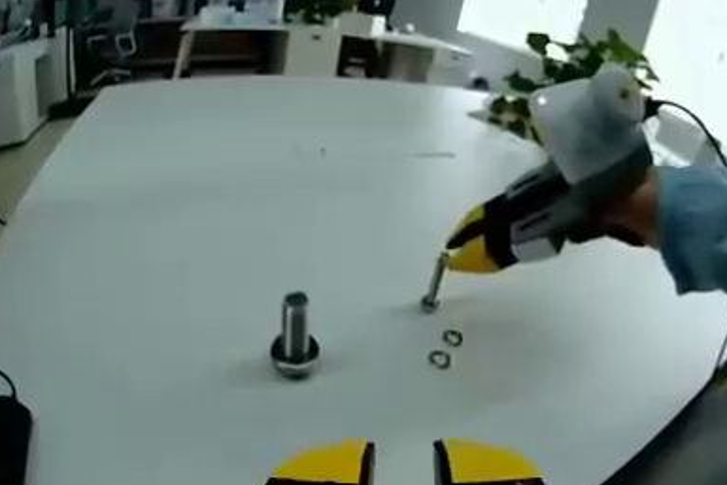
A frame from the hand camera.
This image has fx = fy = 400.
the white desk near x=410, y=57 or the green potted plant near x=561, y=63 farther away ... The white desk
